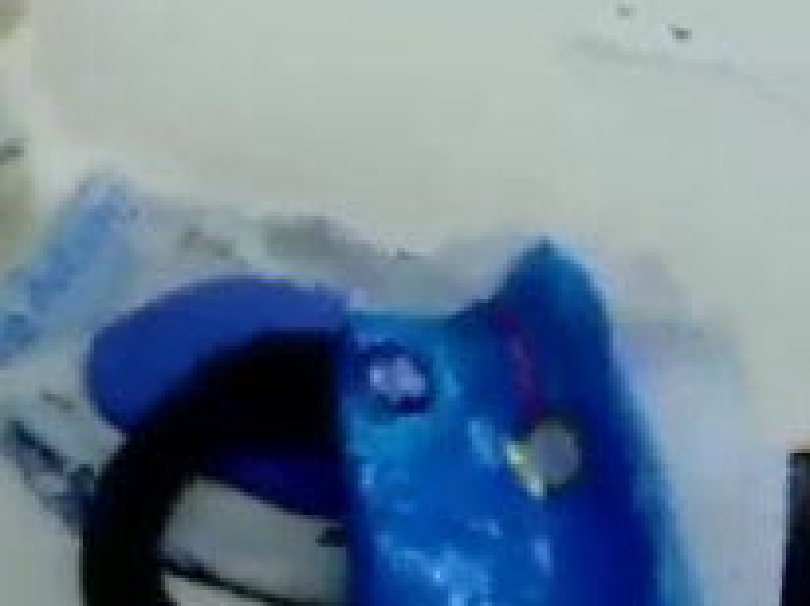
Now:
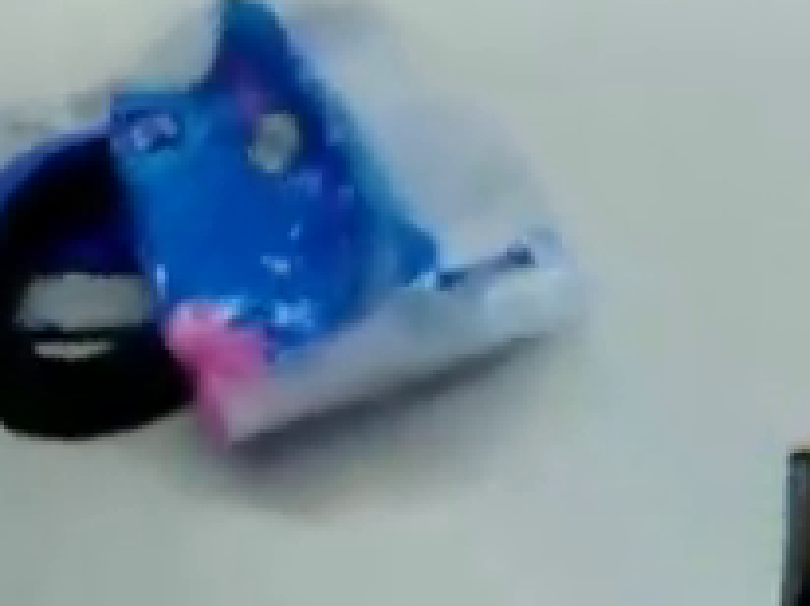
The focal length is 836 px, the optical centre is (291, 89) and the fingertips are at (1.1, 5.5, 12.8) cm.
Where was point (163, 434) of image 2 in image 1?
out of view
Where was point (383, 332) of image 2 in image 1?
out of view
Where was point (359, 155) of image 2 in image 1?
[666, 536]
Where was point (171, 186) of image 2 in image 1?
[410, 474]
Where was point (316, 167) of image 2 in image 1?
[601, 518]
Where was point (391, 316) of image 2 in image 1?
out of view
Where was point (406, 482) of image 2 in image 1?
out of view
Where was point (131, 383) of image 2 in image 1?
out of view
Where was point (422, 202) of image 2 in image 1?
out of view
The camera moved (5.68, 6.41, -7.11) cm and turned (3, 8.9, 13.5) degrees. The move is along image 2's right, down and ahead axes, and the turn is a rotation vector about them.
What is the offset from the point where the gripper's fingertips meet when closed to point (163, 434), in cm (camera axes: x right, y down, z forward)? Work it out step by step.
In image 1: out of view, so can't triangulate
Depth by eye ≈ 21.5 cm
Right of the camera ≈ -3.5 cm
Down from the camera ≈ 9.5 cm
Offset = (right, down, depth) - fingertips = (-3.5, 9.5, 21.5) - (1.1, 5.5, 12.8) = (-4.6, 4.0, 8.7) cm
Between the fingers? no
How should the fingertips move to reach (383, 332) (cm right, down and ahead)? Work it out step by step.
In image 1: out of view, so can't triangulate
Depth by eye ≈ 17.9 cm
Right of the camera ≈ 2.0 cm
Down from the camera ≈ 5.4 cm
Offset = (right, down, depth) - fingertips = (2.0, 5.4, 17.9) - (1.1, 5.5, 12.8) = (0.9, -0.1, 5.1) cm
Between the fingers? no
